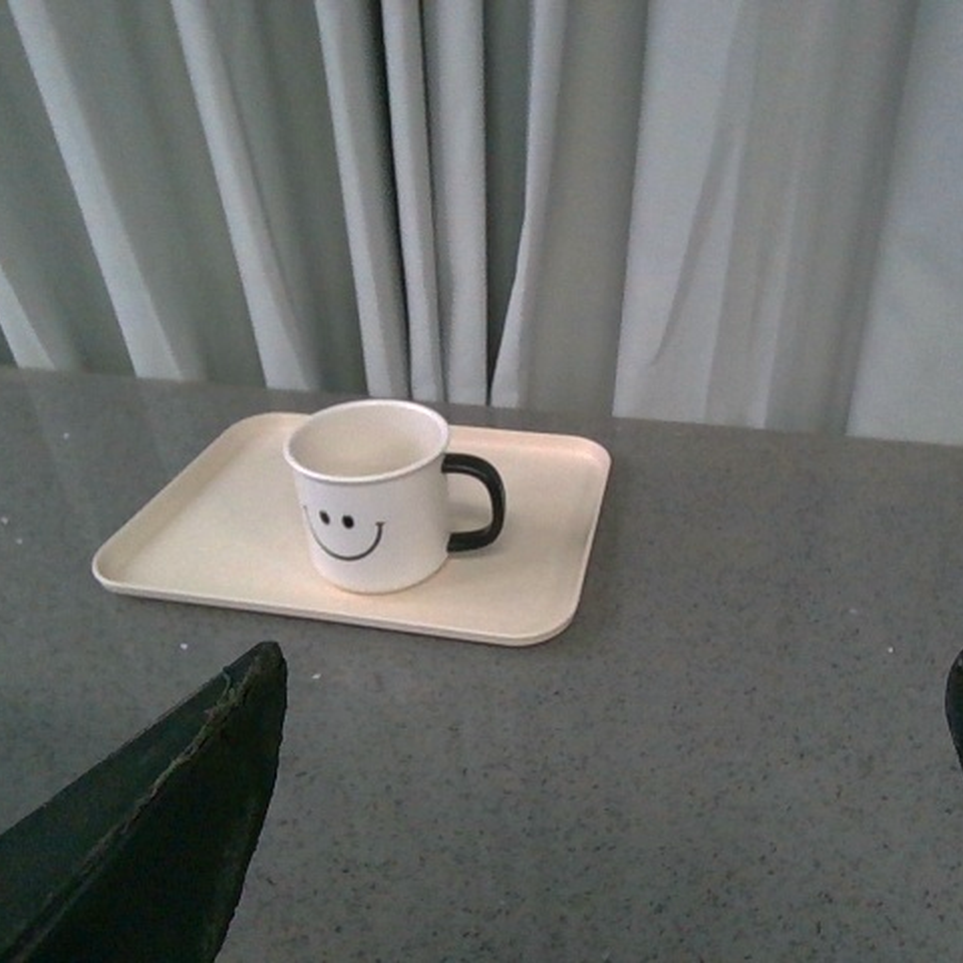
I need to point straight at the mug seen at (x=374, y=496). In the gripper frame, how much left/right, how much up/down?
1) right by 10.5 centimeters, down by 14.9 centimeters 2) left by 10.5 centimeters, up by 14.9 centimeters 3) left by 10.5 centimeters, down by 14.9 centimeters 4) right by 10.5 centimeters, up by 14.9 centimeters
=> 3
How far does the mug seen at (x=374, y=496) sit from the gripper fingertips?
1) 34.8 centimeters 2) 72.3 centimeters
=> 1
